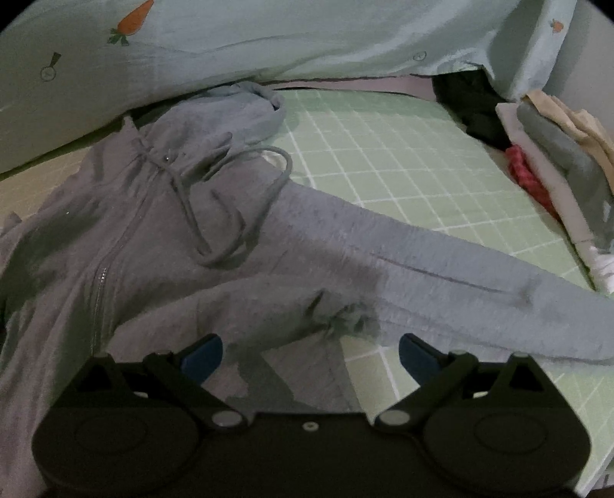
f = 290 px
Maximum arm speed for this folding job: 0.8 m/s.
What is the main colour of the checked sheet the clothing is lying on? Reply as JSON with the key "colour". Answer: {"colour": "light green"}
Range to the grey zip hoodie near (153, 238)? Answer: Depth: 21.3 centimetres.
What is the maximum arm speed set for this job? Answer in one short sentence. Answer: The maximum arm speed is 0.8 m/s.
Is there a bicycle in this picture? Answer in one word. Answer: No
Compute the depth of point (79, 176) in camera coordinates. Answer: That's 24.3 centimetres.
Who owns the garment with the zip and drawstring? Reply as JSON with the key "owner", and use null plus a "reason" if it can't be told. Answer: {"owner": null, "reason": "The photo doesn't show who the garment belongs to."}
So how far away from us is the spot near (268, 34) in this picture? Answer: Roughly 27.5 centimetres.
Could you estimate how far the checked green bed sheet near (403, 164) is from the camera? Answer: About 32.8 centimetres.
